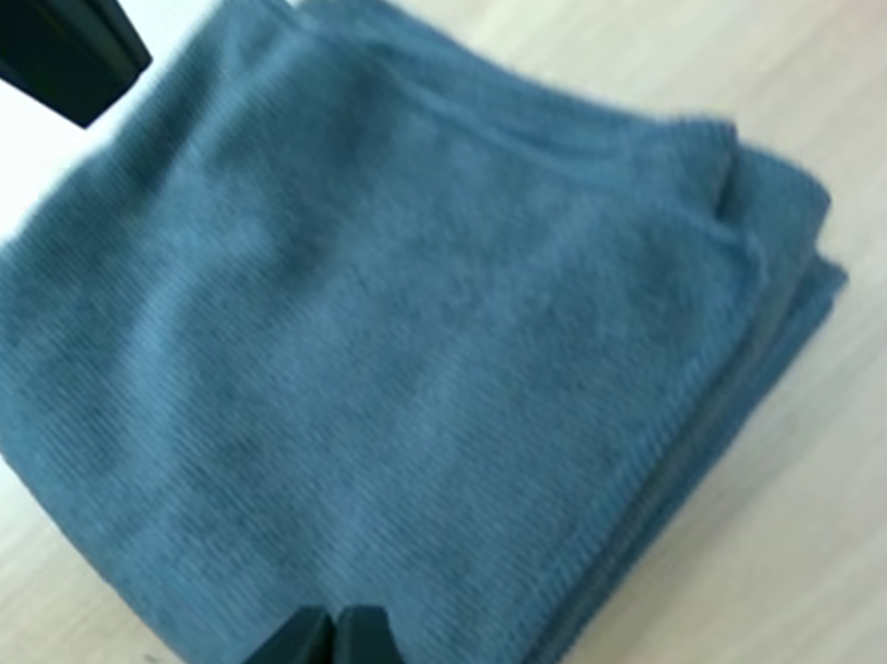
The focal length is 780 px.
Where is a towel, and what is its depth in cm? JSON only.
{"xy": [395, 324], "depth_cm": 19.9}
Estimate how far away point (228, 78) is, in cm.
21.9
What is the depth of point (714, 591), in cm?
17.2
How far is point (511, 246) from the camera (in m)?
0.194
